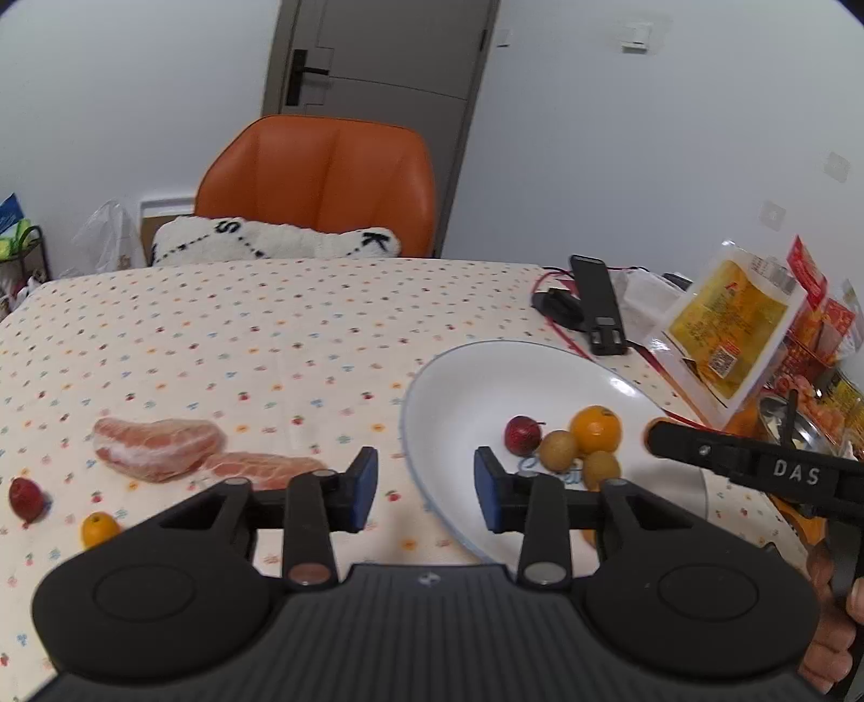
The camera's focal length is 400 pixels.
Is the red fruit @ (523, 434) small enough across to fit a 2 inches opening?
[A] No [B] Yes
B
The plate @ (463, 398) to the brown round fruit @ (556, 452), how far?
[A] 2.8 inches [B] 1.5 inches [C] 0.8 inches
A
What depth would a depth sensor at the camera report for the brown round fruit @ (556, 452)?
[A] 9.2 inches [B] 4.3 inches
A
